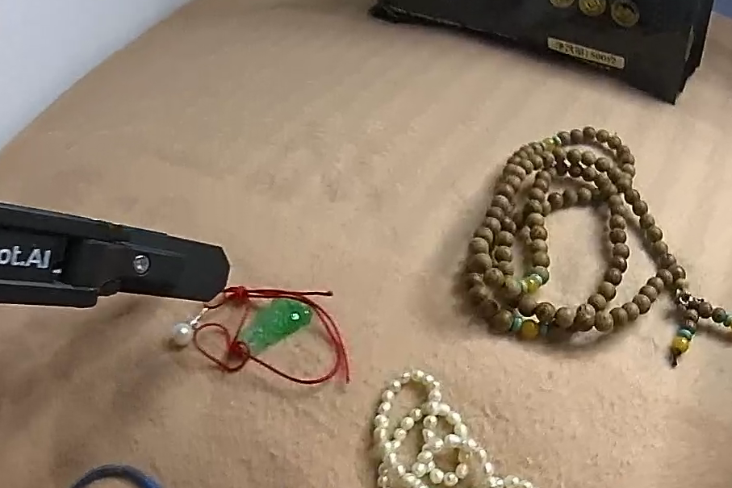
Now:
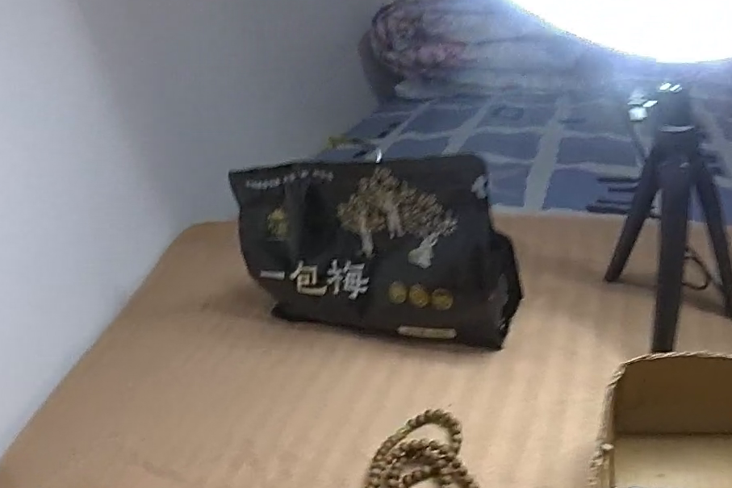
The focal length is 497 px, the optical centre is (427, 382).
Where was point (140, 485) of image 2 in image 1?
[144, 175]
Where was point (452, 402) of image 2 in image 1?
[618, 131]
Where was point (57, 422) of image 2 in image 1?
[61, 121]
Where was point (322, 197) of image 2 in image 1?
out of view
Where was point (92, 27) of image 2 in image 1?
out of view
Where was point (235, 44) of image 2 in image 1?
out of view
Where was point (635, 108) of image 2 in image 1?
out of view
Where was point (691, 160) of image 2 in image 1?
out of view
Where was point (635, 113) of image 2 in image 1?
out of view
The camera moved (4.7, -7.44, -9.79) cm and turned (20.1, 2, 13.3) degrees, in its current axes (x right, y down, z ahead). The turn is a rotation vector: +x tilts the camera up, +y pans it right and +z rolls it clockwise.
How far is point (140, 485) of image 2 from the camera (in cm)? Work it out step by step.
Same point in image 1: (144, 175)
Lens distortion: too large to triangulate
Estimated depth ≈ 33.7 cm
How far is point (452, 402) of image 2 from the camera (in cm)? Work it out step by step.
Same point in image 1: (618, 131)
Lens distortion: too large to triangulate
Estimated depth ≈ 34.2 cm
